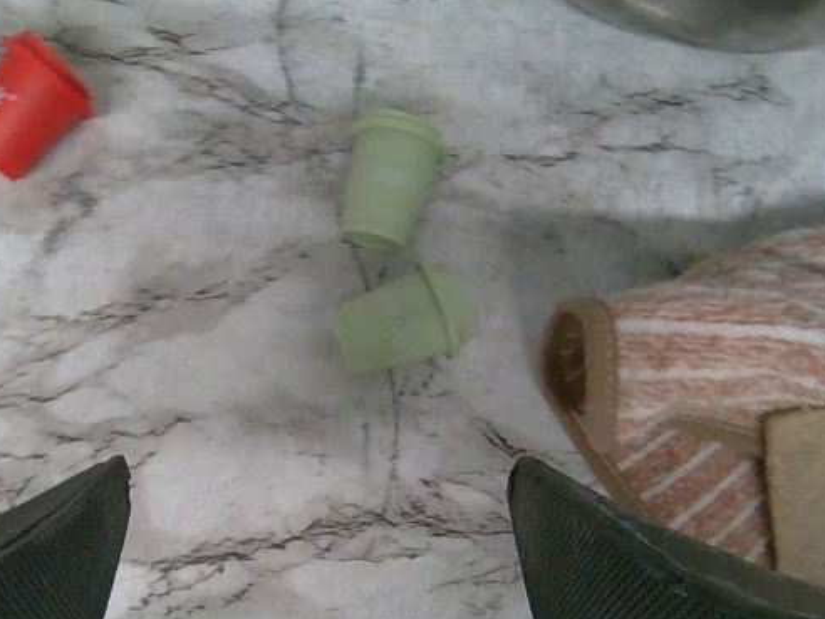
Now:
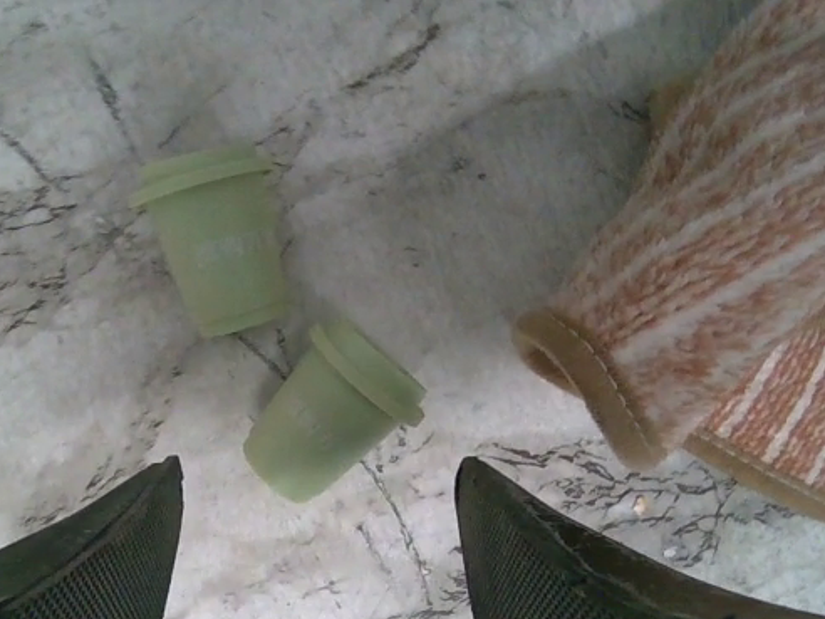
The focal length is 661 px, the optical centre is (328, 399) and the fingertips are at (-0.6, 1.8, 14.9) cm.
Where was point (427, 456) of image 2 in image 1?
[436, 404]
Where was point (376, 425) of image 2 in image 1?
[433, 339]
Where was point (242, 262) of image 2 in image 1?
[401, 194]
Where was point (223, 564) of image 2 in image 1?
[257, 398]
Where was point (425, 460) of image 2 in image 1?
[434, 406]
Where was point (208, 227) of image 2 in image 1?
[395, 160]
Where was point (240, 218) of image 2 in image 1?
[416, 169]
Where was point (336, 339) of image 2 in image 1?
[439, 269]
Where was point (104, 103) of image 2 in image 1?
[353, 80]
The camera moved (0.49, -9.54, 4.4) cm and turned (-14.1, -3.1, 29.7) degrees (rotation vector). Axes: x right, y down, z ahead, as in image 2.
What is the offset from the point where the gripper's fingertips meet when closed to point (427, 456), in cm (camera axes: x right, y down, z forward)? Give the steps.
Same point in image 1: (436, 404)
Lens distortion: small
Corrected for the turn = (436, 404) rotated by (14.1, 3.1, -29.7) degrees = (421, 178)
Parallax in y = 178 - 456 = -278 px
Pixels from centre = 178 - 399 = -221 px
Depth = (focal length * move down - pixels from centre * move ahead) / parallax = (661 * (-9.54) - (-221) * 4.4) / (-278) = (-6305.94 - (-972.4)) / (-278) = -5333.54 / (-278) = 19.2 cm
Right of the camera = (x - centre x) * depth / focal length = (427 - 328) * 19.2 / 661 = 2.9 cm
Down from the camera = (y - centre y) * depth / focal length = (456 - 399) * 19.2 / 661 = 1.7 cm
Offset = (right, down, depth) - fingertips = (2.9, 1.7, 19.2) - (-0.6, 1.8, 14.9) = (3.5, -0.1, 4.3) cm
Between the fingers? no
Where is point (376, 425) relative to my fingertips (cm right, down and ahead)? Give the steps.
Same point in image 1: (433, 339)
Lens distortion: small
Corrected for the turn = (433, 339) rotated by (14.1, 3.1, -29.7) degrees = (386, 116)
Parallax in y = 116 - 425 = -309 px
Pixels from centre = 116 - 399 = -283 px
Depth = (focal length * move down - pixels from centre * move ahead) / parallax = (661 * (-9.54) - (-283) * 4.4) / (-309) = (-6305.94 - (-1245.2)) / (-309) = -5060.74 / (-309) = 16.4 cm
Right of the camera = (x - centre x) * depth / focal length = (376 - 328) * 16.4 / 661 = 1.2 cm
Down from the camera = (y - centre y) * depth / focal length = (425 - 399) * 16.4 / 661 = 0.6 cm
Offset = (right, down, depth) - fingertips = (1.2, 0.6, 16.4) - (-0.6, 1.8, 14.9) = (1.8, -1.2, 1.5) cm
Between the fingers? no
